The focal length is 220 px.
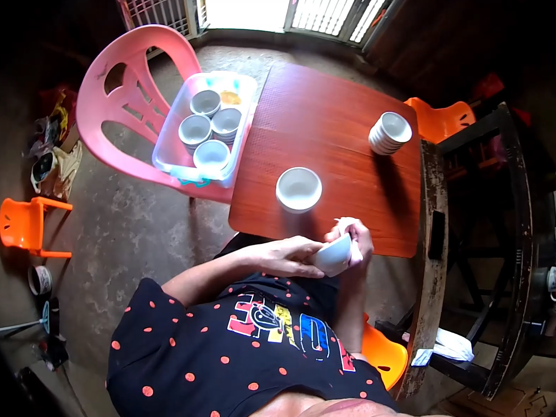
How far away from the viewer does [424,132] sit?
99.2cm

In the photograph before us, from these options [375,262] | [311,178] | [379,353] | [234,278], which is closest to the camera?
[234,278]

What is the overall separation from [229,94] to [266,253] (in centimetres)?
56.0

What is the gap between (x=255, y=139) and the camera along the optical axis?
586 millimetres

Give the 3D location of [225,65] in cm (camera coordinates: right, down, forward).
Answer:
(-38.3, -97.1, 121.0)

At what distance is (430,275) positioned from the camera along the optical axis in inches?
23.88

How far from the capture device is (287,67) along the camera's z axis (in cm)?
62.6

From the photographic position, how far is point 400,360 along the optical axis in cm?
56.2

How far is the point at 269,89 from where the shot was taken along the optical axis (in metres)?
0.607

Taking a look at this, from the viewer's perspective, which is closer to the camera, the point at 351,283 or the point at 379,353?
the point at 351,283

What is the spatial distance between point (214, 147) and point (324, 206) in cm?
35.2

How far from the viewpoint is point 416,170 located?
0.630 metres

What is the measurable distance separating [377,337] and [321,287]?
405 millimetres

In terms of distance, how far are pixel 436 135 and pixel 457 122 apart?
184mm

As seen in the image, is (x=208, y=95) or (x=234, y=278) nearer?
(x=234, y=278)

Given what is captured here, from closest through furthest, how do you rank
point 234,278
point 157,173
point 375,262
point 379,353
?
point 234,278 < point 157,173 < point 379,353 < point 375,262

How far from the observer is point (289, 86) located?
61.2 cm

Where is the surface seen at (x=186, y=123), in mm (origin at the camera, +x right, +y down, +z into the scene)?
(-276, -250, 565)

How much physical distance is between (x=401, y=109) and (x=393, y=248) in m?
0.494

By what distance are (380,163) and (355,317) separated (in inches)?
18.68

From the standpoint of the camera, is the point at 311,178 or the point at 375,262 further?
the point at 375,262

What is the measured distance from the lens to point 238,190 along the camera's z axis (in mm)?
563

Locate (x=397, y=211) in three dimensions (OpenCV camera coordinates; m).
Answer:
(0.371, 0.011, 0.603)
